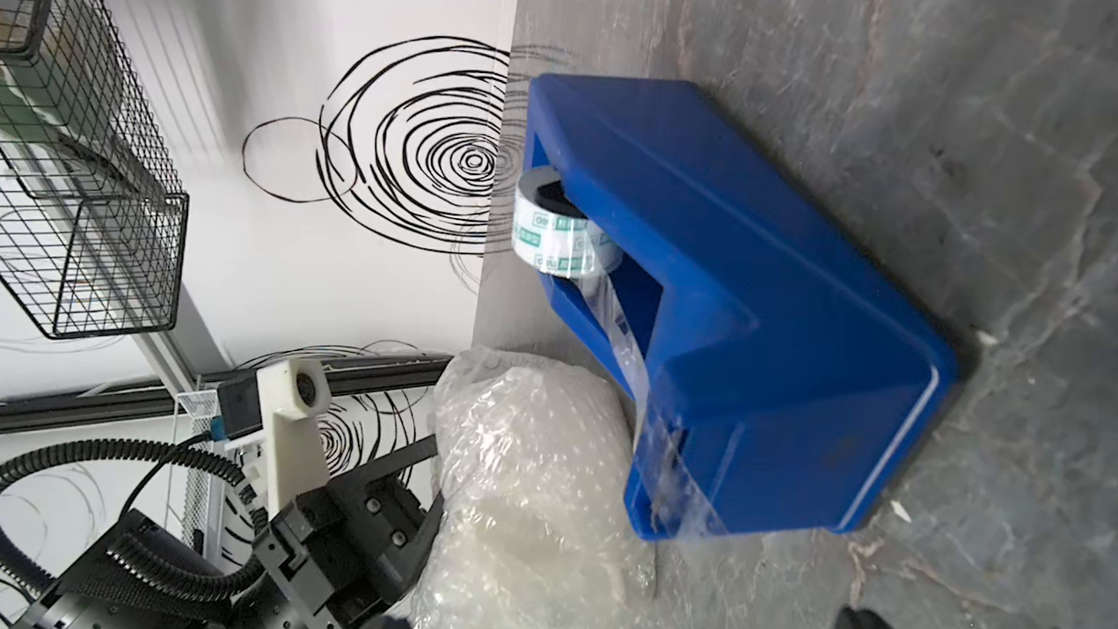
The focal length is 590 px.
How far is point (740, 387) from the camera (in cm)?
11.5
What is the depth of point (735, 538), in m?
0.22
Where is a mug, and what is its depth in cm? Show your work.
Position in the image: (516, 538)
Opposite edges: (443, 521), (643, 541)
Span in the image = sqrt((643 - 443)^2 + (541 - 521)^2) = 201 px
True span ≈ 9.3 cm
Distance = focal length * true span / span in the image = 590 * 9.3 / 201 = 27.3 cm
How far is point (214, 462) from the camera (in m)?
0.32
